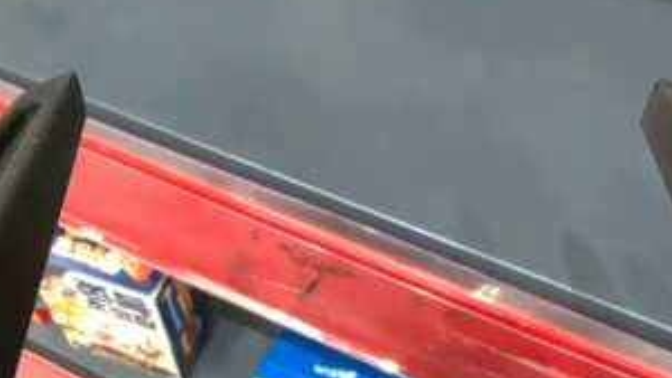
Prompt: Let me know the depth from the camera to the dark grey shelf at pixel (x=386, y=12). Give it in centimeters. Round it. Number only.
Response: 28

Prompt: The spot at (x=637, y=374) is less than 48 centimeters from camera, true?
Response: Yes

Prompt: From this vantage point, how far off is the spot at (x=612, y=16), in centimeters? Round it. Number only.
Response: 28

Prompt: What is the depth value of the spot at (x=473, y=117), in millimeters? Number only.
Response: 252

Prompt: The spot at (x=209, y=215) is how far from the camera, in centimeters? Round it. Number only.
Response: 24

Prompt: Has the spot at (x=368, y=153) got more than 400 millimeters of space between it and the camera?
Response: No

